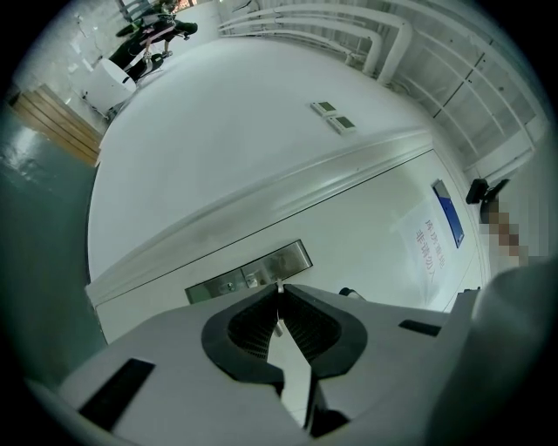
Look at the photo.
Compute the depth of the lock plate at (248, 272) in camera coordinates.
28.6 cm

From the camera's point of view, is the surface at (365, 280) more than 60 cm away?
nope

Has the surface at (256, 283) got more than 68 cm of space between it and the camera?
nope

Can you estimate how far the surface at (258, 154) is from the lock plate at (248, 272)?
32.4 cm

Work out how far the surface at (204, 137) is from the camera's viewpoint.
39.6 cm

